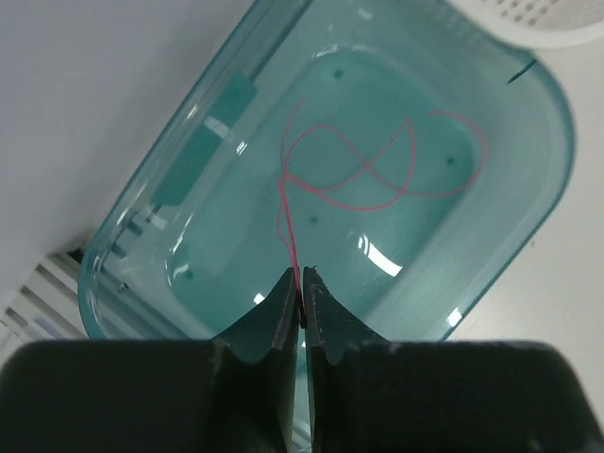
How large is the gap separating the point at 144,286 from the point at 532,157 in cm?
35.5

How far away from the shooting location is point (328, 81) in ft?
1.102

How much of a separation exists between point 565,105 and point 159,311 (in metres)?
0.378

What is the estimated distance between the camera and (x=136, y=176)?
0.903 ft

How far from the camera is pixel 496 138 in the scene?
325 mm

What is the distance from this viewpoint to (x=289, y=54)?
0.334 meters

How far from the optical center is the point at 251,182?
352mm

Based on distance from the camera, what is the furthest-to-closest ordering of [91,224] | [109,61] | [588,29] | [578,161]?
1. [91,224]
2. [578,161]
3. [109,61]
4. [588,29]

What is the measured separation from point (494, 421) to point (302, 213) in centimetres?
32.2

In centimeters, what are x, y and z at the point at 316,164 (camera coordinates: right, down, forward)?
(1.2, -6.3, 34.4)

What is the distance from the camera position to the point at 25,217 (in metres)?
0.306

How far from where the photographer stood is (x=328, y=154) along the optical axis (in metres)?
0.342

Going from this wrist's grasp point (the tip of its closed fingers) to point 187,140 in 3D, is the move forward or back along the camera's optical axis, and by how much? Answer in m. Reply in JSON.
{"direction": "forward", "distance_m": 0.132}

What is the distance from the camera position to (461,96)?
316 mm

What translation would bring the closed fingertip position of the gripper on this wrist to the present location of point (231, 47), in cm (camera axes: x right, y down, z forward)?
(-5.0, -14.9, 11.3)

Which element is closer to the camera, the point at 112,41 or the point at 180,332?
the point at 112,41

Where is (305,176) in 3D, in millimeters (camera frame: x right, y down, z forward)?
(1, -52, 346)

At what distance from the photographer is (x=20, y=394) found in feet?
0.102

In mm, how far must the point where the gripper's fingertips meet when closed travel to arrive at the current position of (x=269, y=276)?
213

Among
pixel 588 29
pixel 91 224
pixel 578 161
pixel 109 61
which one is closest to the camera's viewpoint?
pixel 588 29

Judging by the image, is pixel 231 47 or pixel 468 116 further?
pixel 468 116

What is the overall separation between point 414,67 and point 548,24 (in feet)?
0.367

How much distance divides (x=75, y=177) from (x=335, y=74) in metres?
0.250

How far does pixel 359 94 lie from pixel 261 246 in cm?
16.7

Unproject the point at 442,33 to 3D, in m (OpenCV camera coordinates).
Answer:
(0.103, -0.148, 0.273)

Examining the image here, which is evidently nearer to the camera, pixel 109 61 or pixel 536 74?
pixel 536 74

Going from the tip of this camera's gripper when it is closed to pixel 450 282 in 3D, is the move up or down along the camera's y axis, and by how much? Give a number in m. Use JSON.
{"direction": "down", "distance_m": 0.030}
